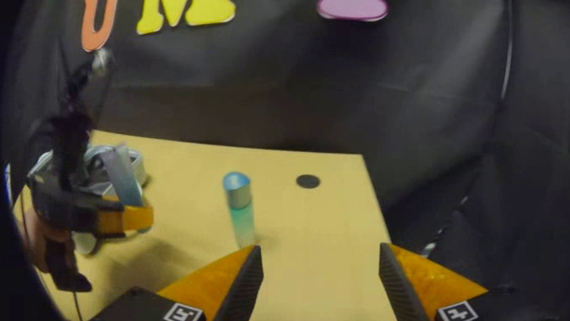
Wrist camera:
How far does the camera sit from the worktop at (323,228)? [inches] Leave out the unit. 19.7
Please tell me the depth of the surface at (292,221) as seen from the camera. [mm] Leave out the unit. 519
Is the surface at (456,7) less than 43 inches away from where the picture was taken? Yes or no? Yes.
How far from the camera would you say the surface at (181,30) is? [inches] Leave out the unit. 25.8
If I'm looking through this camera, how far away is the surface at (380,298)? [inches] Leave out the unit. 13.5
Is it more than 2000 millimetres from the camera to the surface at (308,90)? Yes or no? No.
